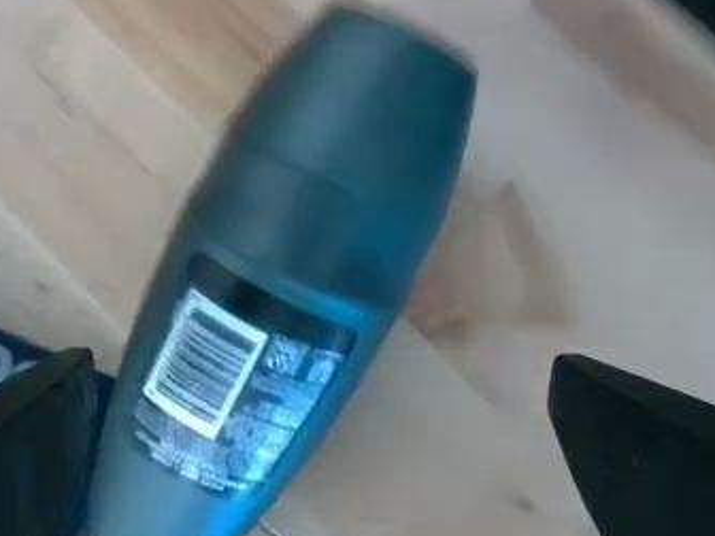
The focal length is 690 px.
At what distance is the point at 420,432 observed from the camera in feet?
0.555

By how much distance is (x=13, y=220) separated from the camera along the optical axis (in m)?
0.162

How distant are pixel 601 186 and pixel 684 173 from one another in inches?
0.91

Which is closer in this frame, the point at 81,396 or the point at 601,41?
the point at 81,396

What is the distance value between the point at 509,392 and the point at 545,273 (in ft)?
0.101

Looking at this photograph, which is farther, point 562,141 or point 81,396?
point 562,141

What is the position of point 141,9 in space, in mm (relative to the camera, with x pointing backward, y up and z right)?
(-175, 68, -57)

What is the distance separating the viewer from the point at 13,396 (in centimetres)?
8.2

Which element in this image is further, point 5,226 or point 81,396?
point 5,226

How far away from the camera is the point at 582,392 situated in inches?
4.06

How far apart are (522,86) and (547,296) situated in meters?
0.055

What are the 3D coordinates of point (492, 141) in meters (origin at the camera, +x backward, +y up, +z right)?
(-0.182, 0.032, 0.034)

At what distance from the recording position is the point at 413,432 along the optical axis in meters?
0.169

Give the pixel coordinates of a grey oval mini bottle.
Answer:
(279, 381)

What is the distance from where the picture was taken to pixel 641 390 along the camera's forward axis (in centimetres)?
9.6

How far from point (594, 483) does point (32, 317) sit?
0.127 metres

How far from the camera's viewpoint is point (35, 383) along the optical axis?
0.086 m

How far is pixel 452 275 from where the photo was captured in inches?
6.91
